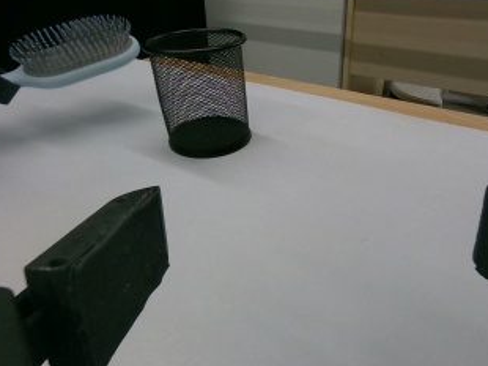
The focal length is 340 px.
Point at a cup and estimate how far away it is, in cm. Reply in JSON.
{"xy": [202, 90], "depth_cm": 28.7}
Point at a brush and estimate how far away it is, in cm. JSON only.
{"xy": [74, 49], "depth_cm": 33.9}
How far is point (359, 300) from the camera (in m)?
0.187
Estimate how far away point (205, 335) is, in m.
0.171
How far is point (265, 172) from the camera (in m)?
0.297
